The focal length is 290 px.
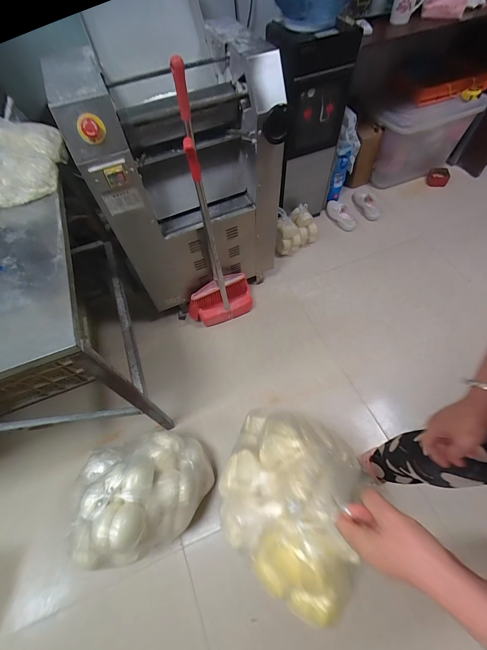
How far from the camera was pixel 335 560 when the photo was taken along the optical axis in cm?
43.3

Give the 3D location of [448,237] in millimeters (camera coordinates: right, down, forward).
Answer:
(1087, -466, 1531)

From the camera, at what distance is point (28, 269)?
1.966 feet

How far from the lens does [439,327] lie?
1.290 m

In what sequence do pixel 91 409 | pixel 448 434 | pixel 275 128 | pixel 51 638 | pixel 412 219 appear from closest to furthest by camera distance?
pixel 448 434, pixel 275 128, pixel 51 638, pixel 91 409, pixel 412 219

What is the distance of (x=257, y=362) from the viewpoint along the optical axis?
1.253m

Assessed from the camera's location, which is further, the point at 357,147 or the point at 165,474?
the point at 357,147

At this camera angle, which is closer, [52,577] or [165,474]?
[165,474]

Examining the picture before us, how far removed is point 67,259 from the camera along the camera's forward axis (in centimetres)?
60.3

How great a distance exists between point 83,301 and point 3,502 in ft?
2.660

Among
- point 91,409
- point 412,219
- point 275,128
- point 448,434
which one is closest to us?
point 448,434

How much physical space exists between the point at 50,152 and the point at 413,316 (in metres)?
1.482

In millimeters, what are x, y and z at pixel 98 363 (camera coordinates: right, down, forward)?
(-289, 78, 574)

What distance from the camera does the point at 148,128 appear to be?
0.797 m

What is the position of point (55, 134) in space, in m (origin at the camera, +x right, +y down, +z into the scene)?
(-0.506, -0.512, 0.775)

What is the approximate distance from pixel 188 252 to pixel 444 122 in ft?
5.021

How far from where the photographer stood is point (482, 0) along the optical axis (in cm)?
110.1

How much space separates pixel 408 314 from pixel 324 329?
15.83 inches

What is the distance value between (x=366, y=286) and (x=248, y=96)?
974 millimetres

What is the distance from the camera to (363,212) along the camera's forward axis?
160.0 cm

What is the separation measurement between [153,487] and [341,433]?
2.220ft

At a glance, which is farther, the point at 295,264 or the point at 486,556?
the point at 295,264

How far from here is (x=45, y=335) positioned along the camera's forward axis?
1.695 feet
